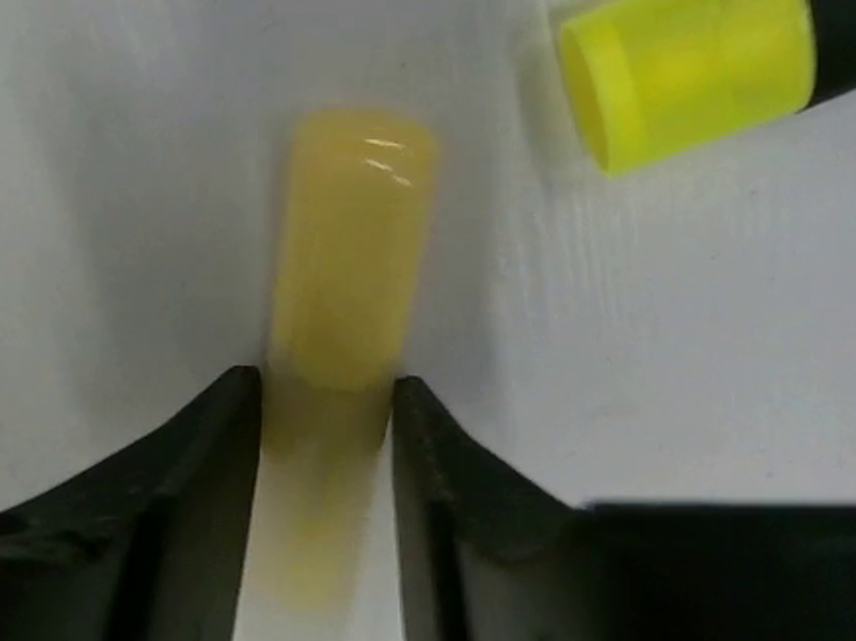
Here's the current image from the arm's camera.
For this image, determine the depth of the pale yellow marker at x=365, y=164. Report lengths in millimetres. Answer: I'd estimate 128 mm.
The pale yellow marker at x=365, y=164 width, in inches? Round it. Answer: Probably around 1 in.
